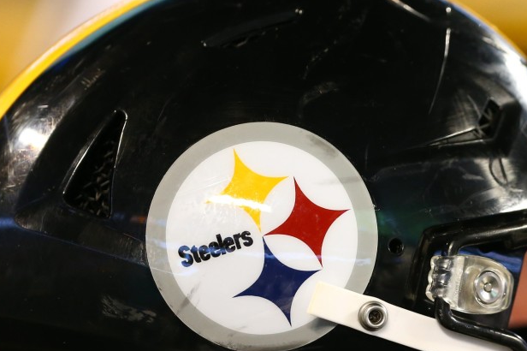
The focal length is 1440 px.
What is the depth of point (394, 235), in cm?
55.3
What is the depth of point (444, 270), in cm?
55.5
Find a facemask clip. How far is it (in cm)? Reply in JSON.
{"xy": [470, 283], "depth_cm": 55.8}
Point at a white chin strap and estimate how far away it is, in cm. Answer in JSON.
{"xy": [430, 335], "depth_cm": 55.7}
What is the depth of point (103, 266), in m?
0.546
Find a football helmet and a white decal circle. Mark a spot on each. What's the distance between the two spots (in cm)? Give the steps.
Football helmet: pixel (317, 294), depth ≈ 54.6 cm
White decal circle: pixel (258, 235), depth ≈ 54.5 cm
Offset in the image plane ≈ 3.1 cm
Depth offset = 54.6 - 54.5 = 0.1 cm
Straight-line distance = sqrt(offset in the image plane^2 + depth offset^2) = sqrt(3.1^2 + 0.1^2) = 3.1 cm
